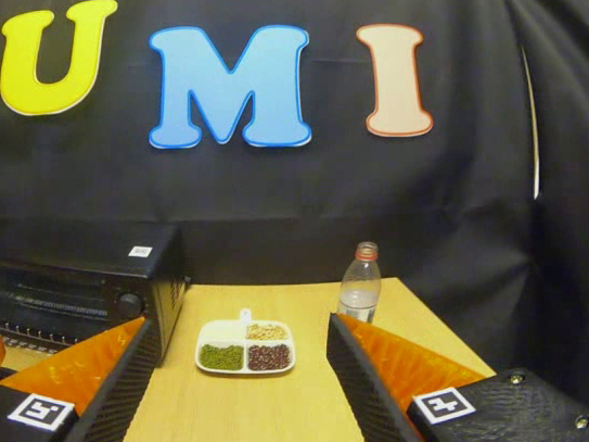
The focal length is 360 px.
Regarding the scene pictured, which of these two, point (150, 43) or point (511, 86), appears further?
point (511, 86)

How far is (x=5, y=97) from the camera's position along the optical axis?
1.787 feet

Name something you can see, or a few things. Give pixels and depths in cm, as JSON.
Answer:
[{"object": "plastic bottle", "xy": [359, 285], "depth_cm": 48.1}, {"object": "oven", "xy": [75, 295], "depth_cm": 50.0}]

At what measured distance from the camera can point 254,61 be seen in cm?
62.7

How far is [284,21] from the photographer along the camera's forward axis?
0.617m

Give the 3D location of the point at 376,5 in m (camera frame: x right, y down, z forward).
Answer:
(0.216, -0.541, 0.640)

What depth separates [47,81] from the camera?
56.1cm

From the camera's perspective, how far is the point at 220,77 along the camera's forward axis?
2.048 ft

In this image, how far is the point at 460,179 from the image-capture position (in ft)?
2.572

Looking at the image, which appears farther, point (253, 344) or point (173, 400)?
point (253, 344)

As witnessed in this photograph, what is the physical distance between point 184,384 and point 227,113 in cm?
55.5

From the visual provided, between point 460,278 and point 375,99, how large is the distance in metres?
0.552

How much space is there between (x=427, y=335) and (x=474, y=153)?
0.493 metres

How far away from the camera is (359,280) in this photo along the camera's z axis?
1.576ft

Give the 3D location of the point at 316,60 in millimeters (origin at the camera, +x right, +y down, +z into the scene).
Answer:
(57, -373, 651)

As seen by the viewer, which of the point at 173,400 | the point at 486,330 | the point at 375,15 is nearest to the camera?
the point at 173,400

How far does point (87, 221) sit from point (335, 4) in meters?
0.782

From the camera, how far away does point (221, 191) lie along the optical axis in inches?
27.27
